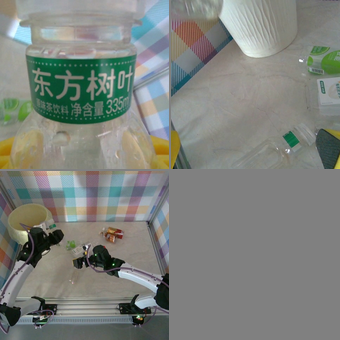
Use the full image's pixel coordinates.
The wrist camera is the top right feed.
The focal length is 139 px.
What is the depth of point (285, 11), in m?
0.367
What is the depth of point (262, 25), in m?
0.369
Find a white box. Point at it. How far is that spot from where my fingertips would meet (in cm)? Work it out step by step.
Where the fingertips would meet: at (248, 137), depth ≈ 9.3 cm
White box: at (339, 91), depth ≈ 25.9 cm
Forward = object depth − fingertip depth = 25.9 − 9.3 = 16.6 cm
Right of the fingertips ≈ 17.5 cm
Down from the fingertips ≈ -2.2 cm
Distance = √(forward² + right² + down²) = √(16.6² + 17.5² + (-2.2)²) = 24.2 cm
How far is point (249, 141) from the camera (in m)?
0.328
